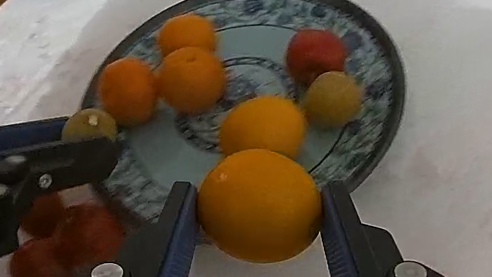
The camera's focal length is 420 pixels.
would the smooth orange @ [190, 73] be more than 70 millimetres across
no
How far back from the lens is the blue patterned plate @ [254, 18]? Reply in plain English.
Its depth is about 271 millimetres.
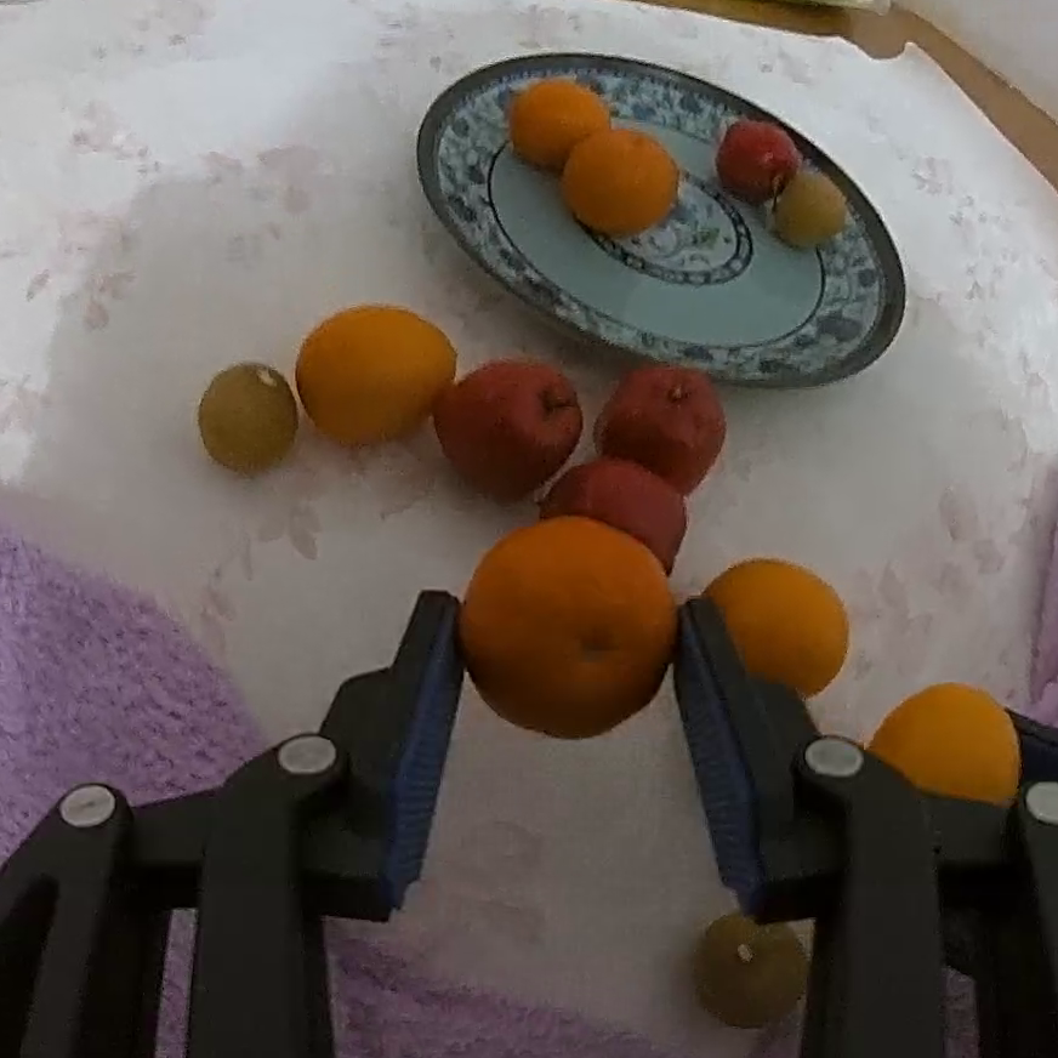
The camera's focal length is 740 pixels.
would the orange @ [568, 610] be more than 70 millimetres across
no
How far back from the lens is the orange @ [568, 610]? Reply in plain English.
Its depth is about 105 millimetres.
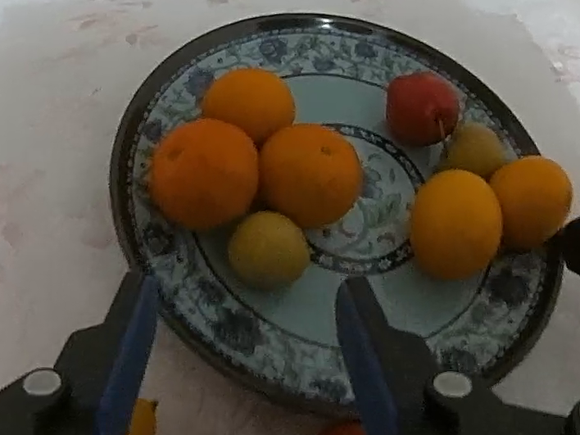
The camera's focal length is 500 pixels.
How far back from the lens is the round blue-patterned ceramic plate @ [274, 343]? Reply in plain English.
Its depth is about 145 millimetres.
